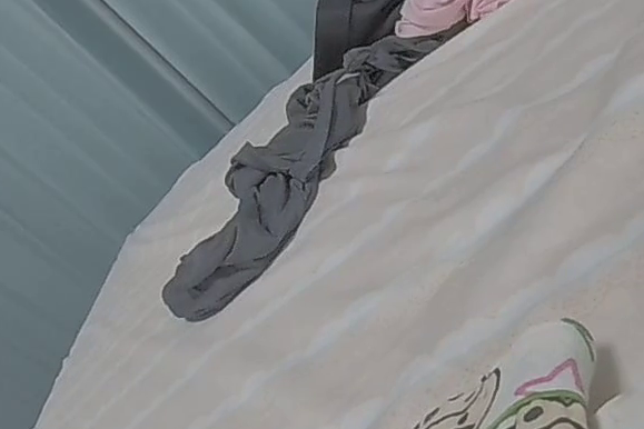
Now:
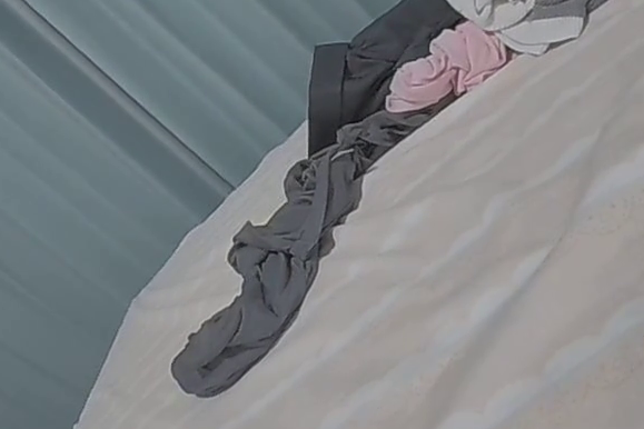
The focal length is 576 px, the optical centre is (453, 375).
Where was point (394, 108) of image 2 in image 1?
[404, 33]
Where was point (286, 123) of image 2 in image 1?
[292, 62]
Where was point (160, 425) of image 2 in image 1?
[149, 350]
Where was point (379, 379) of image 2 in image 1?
[380, 290]
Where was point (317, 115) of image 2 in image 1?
[323, 39]
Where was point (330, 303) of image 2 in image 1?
[331, 222]
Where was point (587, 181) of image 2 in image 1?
[609, 92]
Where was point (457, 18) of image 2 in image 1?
out of view
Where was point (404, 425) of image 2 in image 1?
[405, 332]
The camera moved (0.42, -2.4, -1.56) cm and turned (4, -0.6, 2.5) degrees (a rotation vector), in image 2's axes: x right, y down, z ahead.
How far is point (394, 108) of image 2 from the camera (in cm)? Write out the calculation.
In image 1: (404, 33)
Lens distortion: too large to triangulate
Depth ≈ 54.4 cm
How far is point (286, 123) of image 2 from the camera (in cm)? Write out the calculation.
In image 1: (292, 62)
Lens distortion: too large to triangulate
Depth ≈ 141.0 cm
